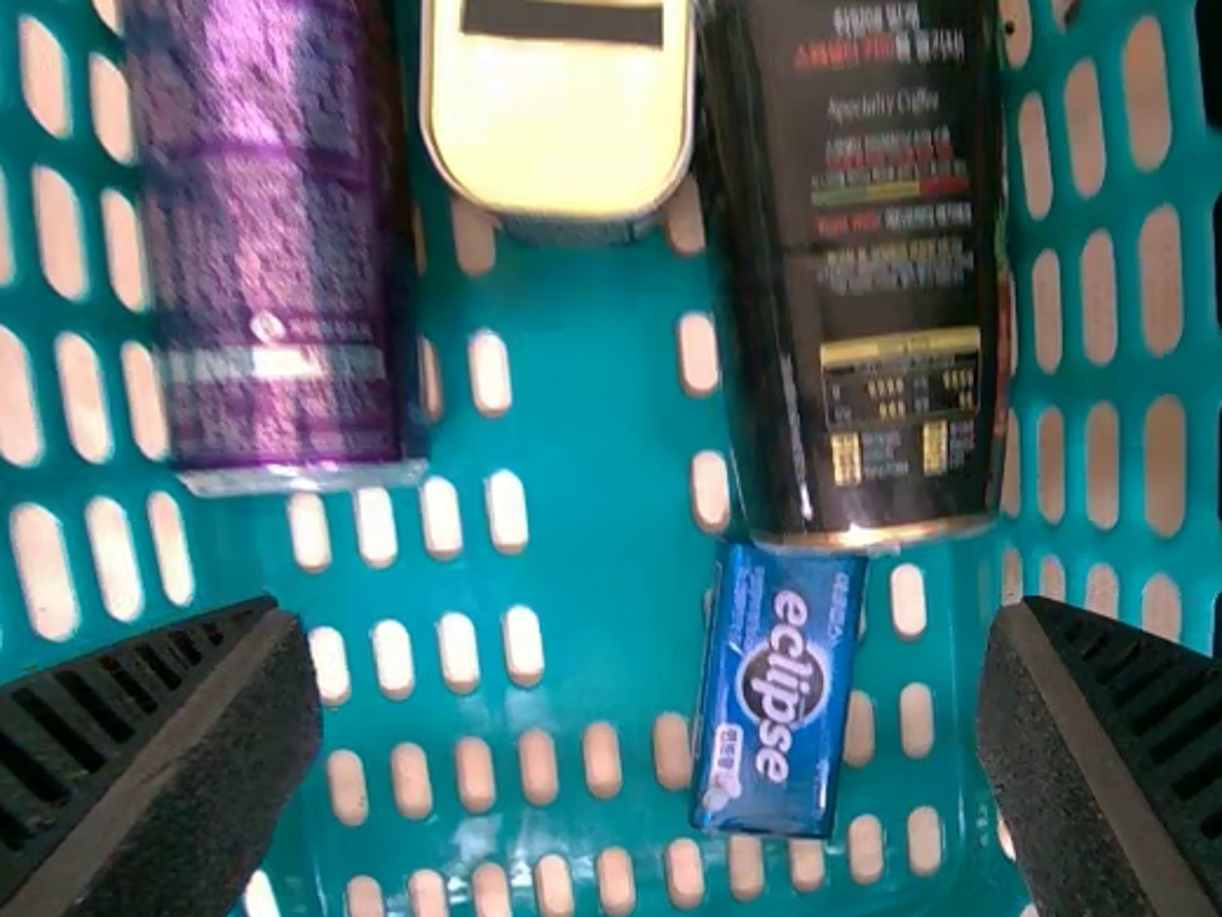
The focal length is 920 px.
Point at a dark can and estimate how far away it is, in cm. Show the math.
Position in the image: (869, 280)
Edge pixels: (723, 273), (998, 273)
Apparent size = 998 - 723 = 275 px
True size ≈ 5.8 cm
Depth = focal length × true size / apparent size = 920 × 5.8 / 275 = 19.4 cm
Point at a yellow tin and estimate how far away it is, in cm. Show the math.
Position in the image: (557, 113)
Edge pixels: (421, 109), (693, 109)
Apparent size = 693 - 421 = 272 px
True size ≈ 5.8 cm
Depth = focal length × true size / apparent size = 920 × 5.8 / 272 = 19.6 cm
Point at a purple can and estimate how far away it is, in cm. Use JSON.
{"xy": [280, 254], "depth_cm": 18.8}
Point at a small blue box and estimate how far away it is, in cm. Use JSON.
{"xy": [777, 685], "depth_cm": 23.9}
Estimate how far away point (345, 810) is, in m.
0.258
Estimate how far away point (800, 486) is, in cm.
19.9
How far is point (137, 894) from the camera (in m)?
0.077
